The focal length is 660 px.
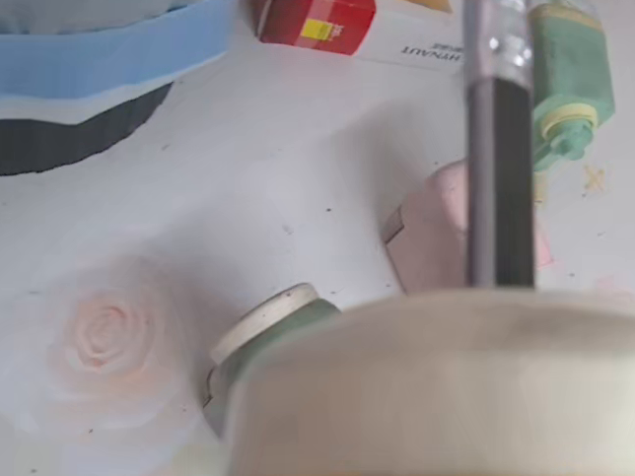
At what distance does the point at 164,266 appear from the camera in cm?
35.8

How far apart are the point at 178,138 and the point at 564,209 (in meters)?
0.247

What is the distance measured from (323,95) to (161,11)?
0.169m

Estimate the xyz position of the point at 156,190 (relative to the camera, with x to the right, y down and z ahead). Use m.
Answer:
(-0.074, -0.021, 0.371)

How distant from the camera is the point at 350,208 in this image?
1.302ft

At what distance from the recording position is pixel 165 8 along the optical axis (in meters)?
0.259

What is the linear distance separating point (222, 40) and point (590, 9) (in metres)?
0.346

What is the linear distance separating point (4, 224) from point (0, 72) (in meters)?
0.128

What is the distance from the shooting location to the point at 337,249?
0.386m

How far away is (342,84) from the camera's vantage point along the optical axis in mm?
426

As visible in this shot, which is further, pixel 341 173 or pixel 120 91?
pixel 341 173

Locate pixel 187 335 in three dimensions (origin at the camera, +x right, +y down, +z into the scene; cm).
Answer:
(-5.7, 4.5, 34.8)

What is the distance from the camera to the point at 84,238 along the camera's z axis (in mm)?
353

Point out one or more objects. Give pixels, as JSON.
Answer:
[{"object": "dark pencil", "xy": [497, 170]}]

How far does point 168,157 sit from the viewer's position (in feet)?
1.242

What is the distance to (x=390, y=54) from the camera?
428 mm
